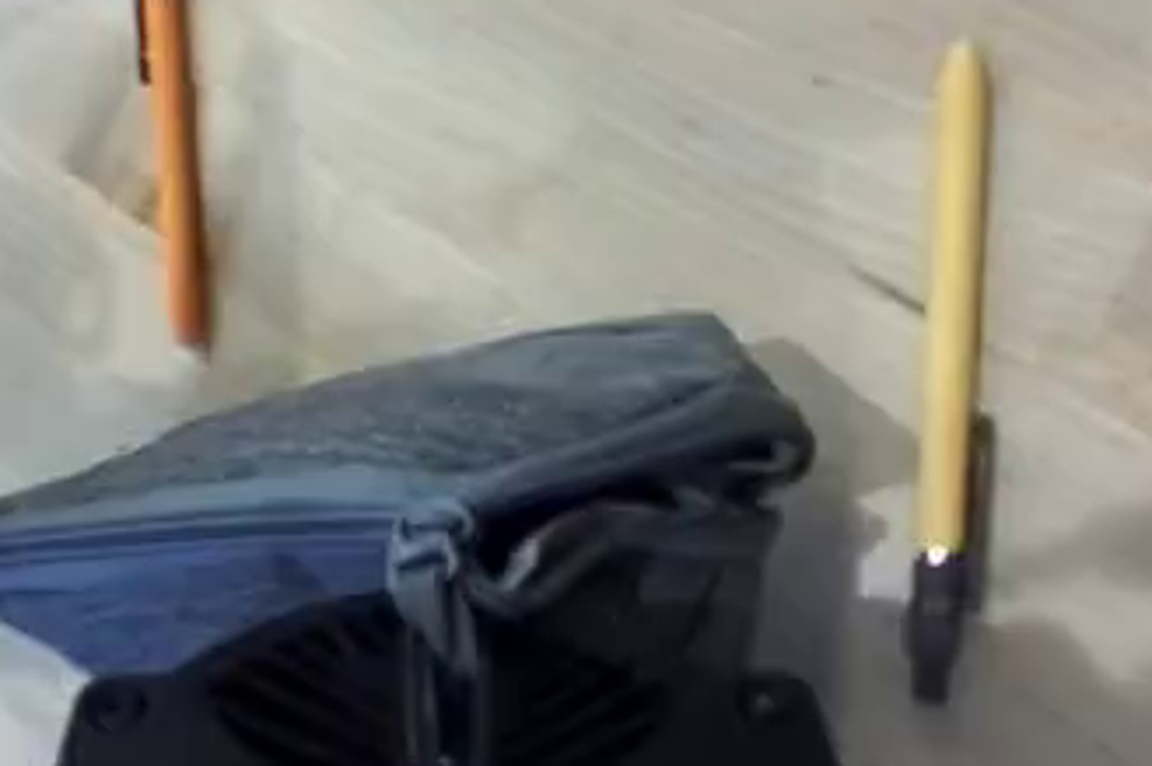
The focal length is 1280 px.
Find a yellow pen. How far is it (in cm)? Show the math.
Pixel: (947, 355)
Opposite edges: (939, 701), (978, 41)
Span in the image = √((978 - 939)² + (701 - 41)²) = 661 px
Physical span ≈ 14.6 cm
Distance from the camera = focal length · physical span / span in the image = 1280 · 14.6 / 661 = 28.3 cm
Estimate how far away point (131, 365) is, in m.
0.397
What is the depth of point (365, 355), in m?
0.359
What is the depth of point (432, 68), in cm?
35.1
